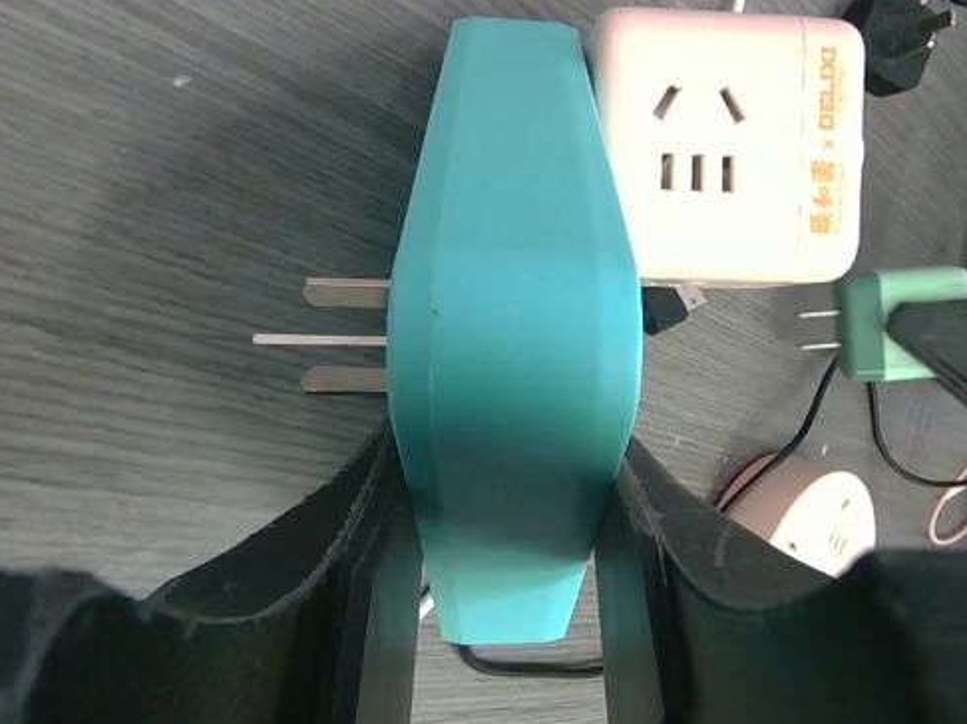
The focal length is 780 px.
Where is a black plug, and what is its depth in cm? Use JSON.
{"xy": [896, 24], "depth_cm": 30.3}
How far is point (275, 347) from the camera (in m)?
0.18
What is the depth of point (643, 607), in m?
0.08
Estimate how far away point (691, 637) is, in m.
0.06
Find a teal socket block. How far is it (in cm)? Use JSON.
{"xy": [516, 301], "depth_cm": 9.4}
